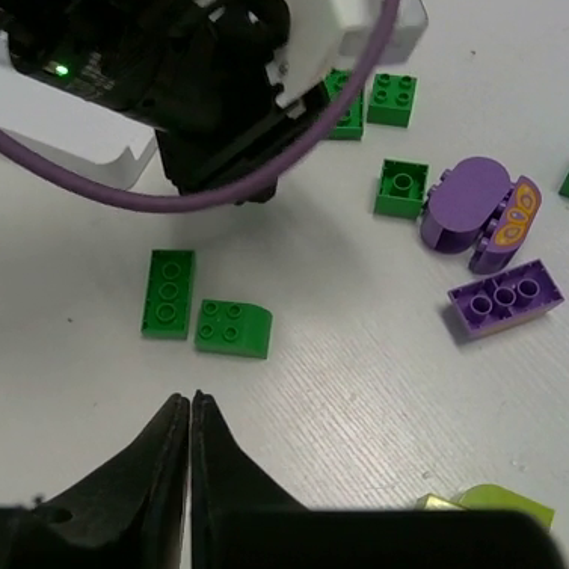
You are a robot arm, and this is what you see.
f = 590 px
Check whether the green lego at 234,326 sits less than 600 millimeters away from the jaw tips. yes
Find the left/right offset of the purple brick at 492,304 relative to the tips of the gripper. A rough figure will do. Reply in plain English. Looks like 183 millimeters to the right.
